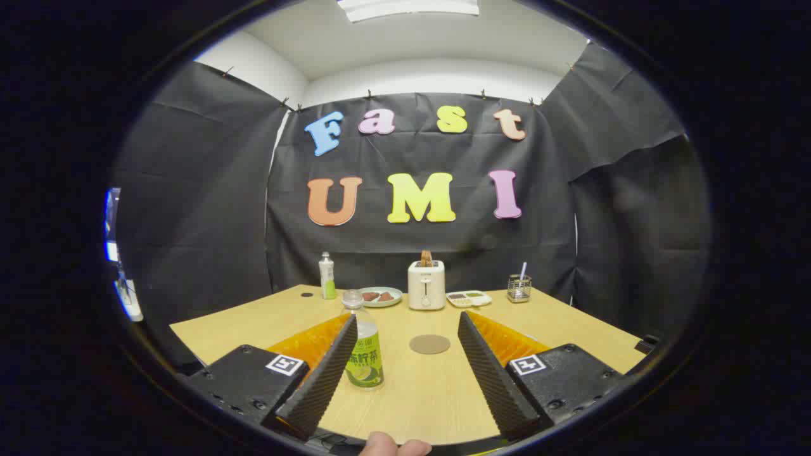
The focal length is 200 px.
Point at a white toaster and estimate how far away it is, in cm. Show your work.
Pixel: (426, 277)
Edges: (408, 286), (444, 284)
Size in pixels = sqrt((444 - 408)^2 + (286 - 284)^2) = 36 px
Actual size ≈ 11.7 cm
Distance = focal length * actual size / size in pixels = 200 * 11.7 / 36 = 65.0 cm
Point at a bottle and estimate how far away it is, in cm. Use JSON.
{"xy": [364, 366], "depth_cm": 20.5}
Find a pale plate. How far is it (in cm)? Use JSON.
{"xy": [381, 290], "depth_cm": 83.1}
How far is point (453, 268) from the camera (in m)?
0.946
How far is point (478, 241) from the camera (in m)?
0.953
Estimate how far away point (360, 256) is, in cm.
95.4
